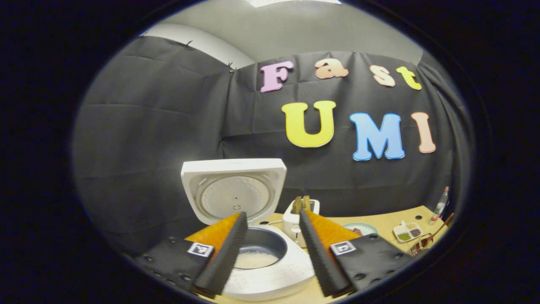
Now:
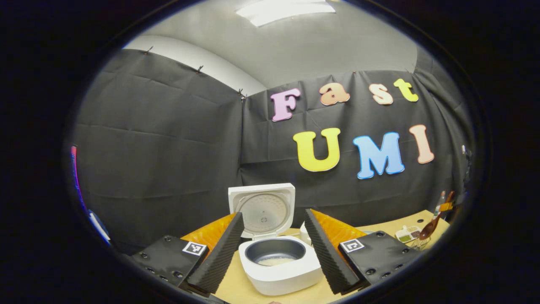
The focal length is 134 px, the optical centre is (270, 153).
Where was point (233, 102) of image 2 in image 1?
[221, 74]
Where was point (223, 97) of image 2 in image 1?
[210, 68]
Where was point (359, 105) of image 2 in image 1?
[358, 82]
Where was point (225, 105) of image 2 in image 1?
[210, 77]
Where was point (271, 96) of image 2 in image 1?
[262, 68]
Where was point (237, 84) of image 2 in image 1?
[227, 59]
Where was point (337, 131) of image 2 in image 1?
[332, 104]
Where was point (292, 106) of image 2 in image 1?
[283, 77]
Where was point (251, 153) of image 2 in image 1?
[234, 125]
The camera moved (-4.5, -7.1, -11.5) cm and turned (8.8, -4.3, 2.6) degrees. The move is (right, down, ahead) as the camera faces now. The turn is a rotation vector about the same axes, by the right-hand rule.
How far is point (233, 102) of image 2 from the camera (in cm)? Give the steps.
Same point in image 1: (221, 74)
Lens distortion: too large to triangulate
Estimated depth ≈ 130.7 cm
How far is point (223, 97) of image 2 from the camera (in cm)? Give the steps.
Same point in image 1: (210, 68)
Lens distortion: too large to triangulate
Estimated depth ≈ 118.2 cm
